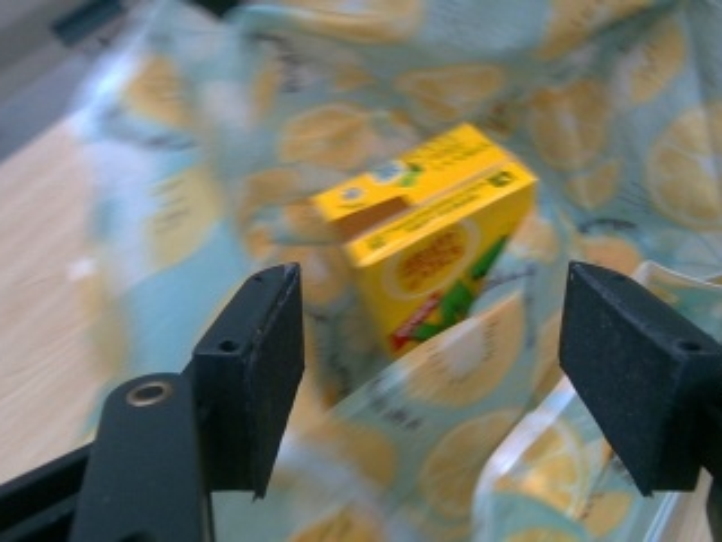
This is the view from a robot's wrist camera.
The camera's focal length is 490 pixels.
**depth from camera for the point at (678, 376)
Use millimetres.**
62

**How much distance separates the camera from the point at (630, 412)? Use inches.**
2.9

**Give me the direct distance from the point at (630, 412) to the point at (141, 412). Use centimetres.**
7.1

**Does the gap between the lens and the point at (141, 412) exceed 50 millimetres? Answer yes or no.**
Yes.

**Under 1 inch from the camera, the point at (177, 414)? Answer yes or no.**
No.

